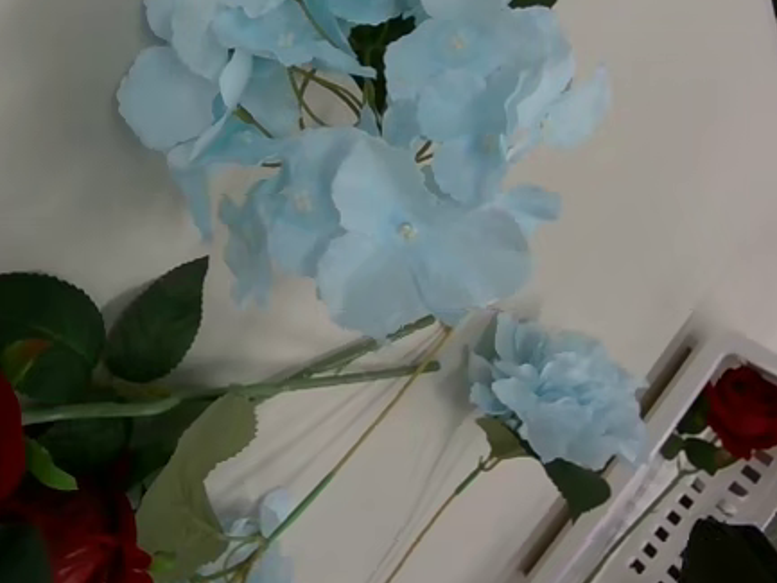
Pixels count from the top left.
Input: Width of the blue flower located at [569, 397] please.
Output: about 11.9cm
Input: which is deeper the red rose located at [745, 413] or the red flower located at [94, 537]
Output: the red rose
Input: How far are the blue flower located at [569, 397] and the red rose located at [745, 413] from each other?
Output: about 35.2cm
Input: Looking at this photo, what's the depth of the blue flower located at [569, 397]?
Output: about 42.6cm
